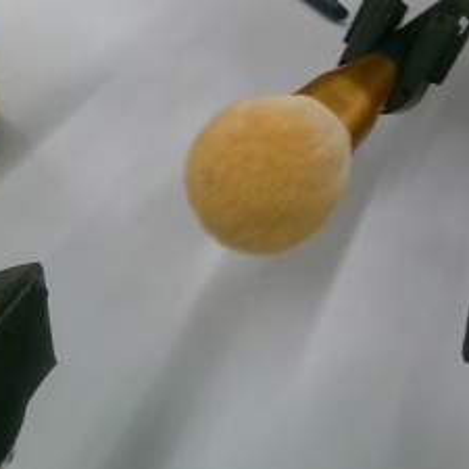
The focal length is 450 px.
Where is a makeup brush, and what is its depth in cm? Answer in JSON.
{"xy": [269, 155], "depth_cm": 12.3}
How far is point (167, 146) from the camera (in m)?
0.232
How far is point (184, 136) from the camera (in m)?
0.237
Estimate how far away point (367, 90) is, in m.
0.158
